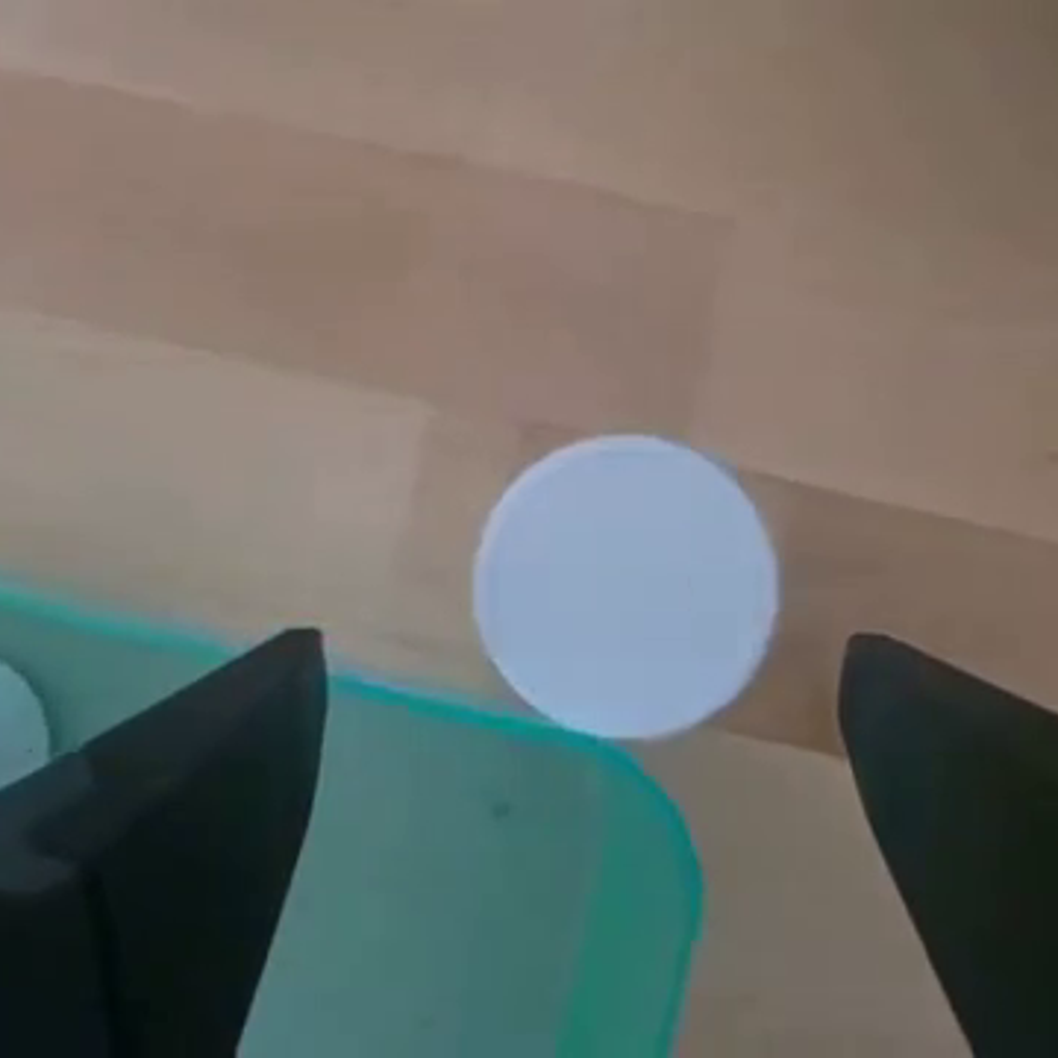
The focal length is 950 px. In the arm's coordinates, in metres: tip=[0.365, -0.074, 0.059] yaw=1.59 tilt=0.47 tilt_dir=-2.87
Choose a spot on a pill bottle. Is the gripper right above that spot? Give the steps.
Pill bottle: at (627, 589)
Going straight down, the gripper lands at: (591, 686)
Gap right in the image ≈ 0.004 m
Gap up in the image ≈ 0.011 m
Image right, in the arm's axes = (cos(yaw), sin(yaw)) = (cos(1.59), sin(1.59)) = (-0.019, 1.000)
Image up, in the arm's axes = (-sin(yaw), cos(yaw)) = (-1.000, -0.019)
Move = gap right * image right + gap up * image up = 0.004 * (-0.019, 1.000) + 0.011 * (-1.000, -0.019) = (-0.011, 0.004) m
Goal = tip + move = (0.365, -0.074) + (-0.011, 0.004) = (0.354, -0.070) m
Length of the move = sqrt((-0.011)^2 + 0.004^2) = 0.012 m
Lined up (within 0.02 m)? 0.012 < 0.02, so yes
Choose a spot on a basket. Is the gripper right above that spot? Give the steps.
Basket: at (650, 853)
Going straight down, the gripper lands at: (591, 686)
Gap right in the image ≈ 0.008 m
Gap up in the image ≈ -0.035 m
Image right, in the arm's axes = (cos(yaw), sin(yaw)) = (cos(1.59), sin(1.59)) = (-0.019, 1.000)
Image up, in the arm's axes = (-sin(yaw), cos(yaw)) = (-1.000, -0.019)
Move = gap right * image right + gap up * image up = 0.008 * (-0.019, 1.000) + (-0.035) * (-1.000, -0.019) = (0.035, 0.009) m
Goal = tip + move = (0.365, -0.074) + (0.035, 0.009) = (0.400, -0.065) m
Length of the move = sqrt(0.035^2 + 0.009^2) = 0.036 m
Lined up (within 0.02 m)? 0.036 >= 0.02, so no
